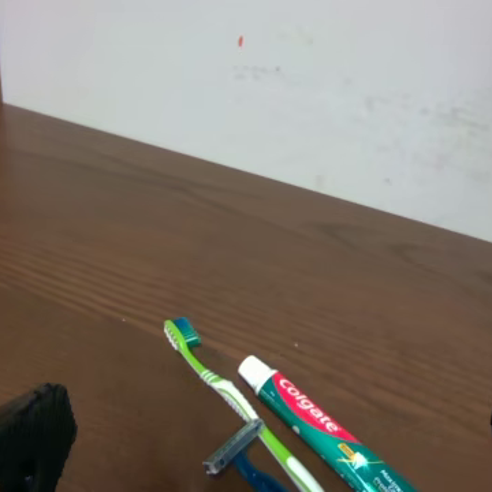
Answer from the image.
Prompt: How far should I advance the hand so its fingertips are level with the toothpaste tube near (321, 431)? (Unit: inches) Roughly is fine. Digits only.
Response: 5

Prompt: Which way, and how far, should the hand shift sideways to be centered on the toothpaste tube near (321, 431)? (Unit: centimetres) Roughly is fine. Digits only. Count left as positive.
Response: -3

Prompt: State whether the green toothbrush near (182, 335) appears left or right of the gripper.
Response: left

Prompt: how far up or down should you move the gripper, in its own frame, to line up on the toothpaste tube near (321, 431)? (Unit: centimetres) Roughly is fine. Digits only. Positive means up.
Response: -15

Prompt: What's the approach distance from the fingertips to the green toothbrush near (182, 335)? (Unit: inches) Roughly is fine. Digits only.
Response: 8

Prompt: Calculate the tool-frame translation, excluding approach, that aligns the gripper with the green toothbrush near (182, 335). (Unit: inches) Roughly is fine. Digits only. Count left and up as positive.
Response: (3, -5)

